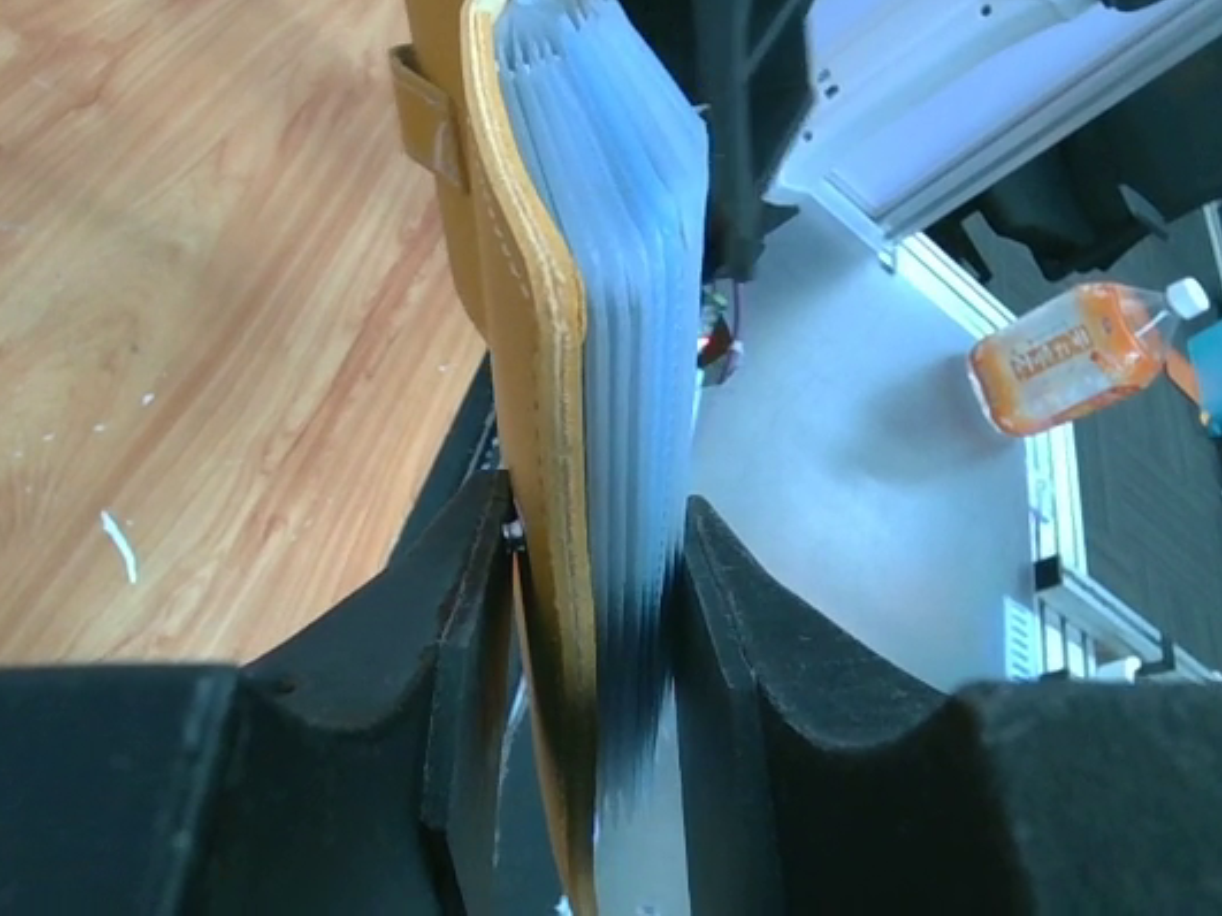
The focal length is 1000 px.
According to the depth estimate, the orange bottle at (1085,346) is 86 centimetres from the camera.
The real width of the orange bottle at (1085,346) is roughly 10 centimetres.
